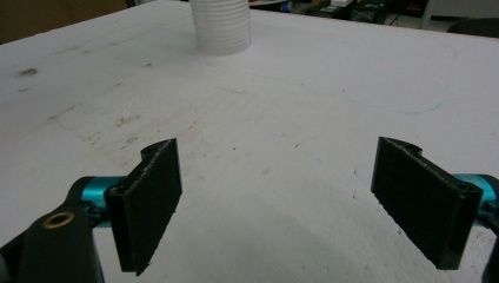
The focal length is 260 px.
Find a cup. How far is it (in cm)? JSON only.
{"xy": [220, 26], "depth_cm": 29.1}
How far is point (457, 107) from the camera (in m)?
0.20
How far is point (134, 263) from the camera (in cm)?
6.8
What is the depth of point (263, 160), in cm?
17.2
